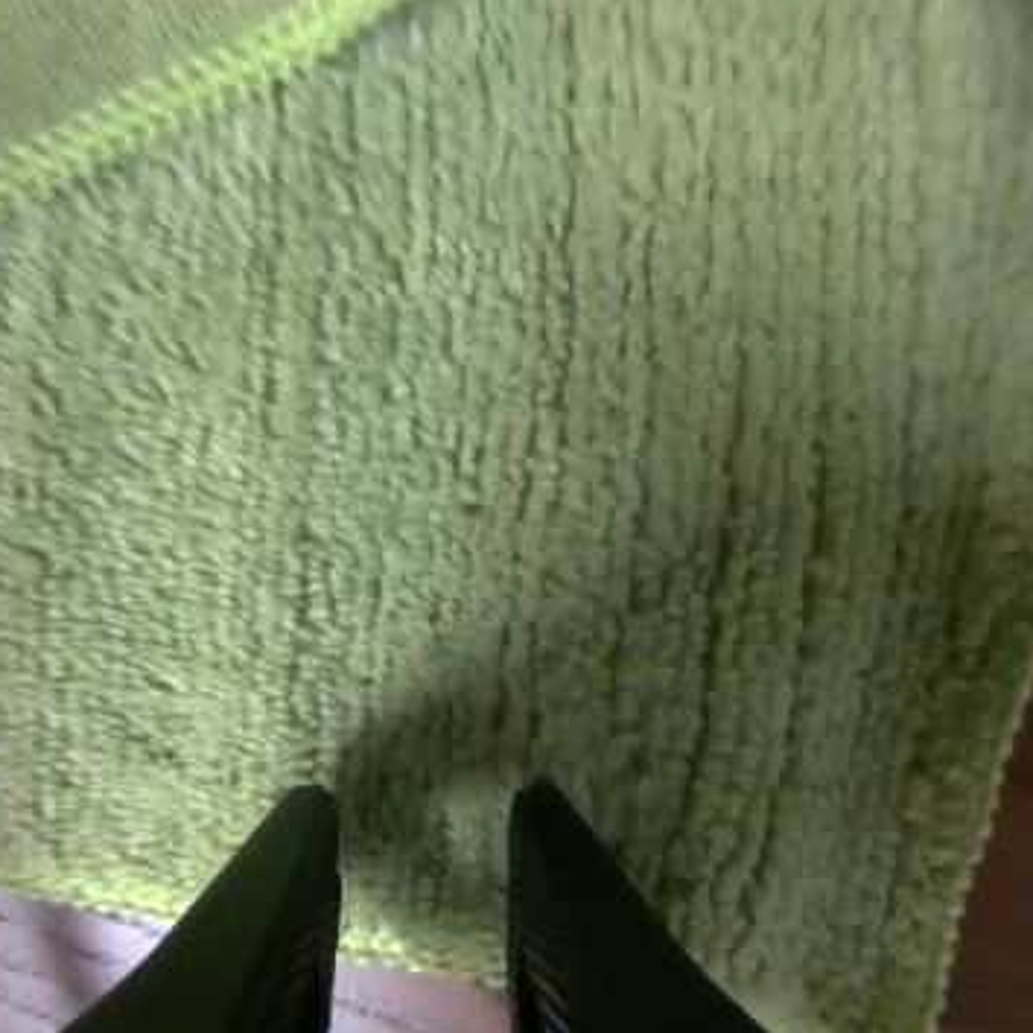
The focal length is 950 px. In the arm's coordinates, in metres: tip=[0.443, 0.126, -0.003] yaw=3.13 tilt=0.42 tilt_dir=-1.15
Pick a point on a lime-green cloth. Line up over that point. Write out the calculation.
Lime-green cloth: at (424, 412)
Going straight down, the gripper lands at: (428, 837)
Offset right in the image ≈ -0.001 m
Offset up in the image ≈ 0.045 m
Image right, in the arm's axes = (cos(yaw), sin(yaw)) = (cos(3.13), sin(3.13)) = (-1.000, 0.012)
Image up, in the arm's axes = (-sin(yaw), cos(yaw)) = (-0.012, -1.000)
Move = offset right × image right + offset up × image up = -0.001 × (-1.000, 0.012) + 0.045 × (-0.012, -1.000) = (0.000, -0.045) m
Target = tip + move = (0.443, 0.126) + (0.000, -0.045) = (0.443, 0.081) m
Length of the move = √(0.000² + (-0.045)²) = 0.045 m
Lined up before the move (within 0.02 m)? 0.045 ≥ 0.02, so no
